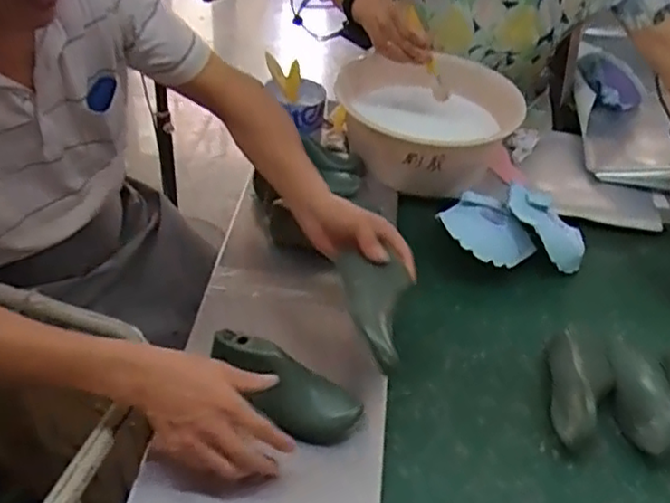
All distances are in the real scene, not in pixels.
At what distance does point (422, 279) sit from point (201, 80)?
1.303ft

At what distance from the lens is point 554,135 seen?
4.001 ft

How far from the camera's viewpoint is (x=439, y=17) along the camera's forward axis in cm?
114.8

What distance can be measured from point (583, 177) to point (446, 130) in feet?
0.845

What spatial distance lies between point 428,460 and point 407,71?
0.708 meters

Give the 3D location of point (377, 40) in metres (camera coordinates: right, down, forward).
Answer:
(0.065, -0.328, 1.043)

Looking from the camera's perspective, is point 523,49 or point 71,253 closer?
point 71,253

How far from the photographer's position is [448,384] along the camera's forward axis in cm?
82.8

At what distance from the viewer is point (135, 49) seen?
86.1cm

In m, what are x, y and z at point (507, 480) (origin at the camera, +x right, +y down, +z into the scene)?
(0.186, 0.247, 0.724)

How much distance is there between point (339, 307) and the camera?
867mm

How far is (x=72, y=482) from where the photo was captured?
24.56 inches

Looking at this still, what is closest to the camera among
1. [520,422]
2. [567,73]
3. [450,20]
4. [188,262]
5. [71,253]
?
[520,422]

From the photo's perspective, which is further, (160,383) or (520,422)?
(520,422)

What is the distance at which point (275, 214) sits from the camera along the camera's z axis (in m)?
0.956

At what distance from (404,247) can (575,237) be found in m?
0.352

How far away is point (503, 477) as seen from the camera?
0.727 meters

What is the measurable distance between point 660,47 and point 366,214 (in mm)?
623

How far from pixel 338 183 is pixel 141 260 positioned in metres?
0.321

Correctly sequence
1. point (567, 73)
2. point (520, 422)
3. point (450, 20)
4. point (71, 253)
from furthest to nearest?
1. point (567, 73)
2. point (450, 20)
3. point (71, 253)
4. point (520, 422)

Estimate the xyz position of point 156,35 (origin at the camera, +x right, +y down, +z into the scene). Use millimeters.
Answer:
(-222, -268, 835)

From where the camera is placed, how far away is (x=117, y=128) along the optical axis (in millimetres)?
874

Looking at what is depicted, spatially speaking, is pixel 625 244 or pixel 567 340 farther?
pixel 625 244
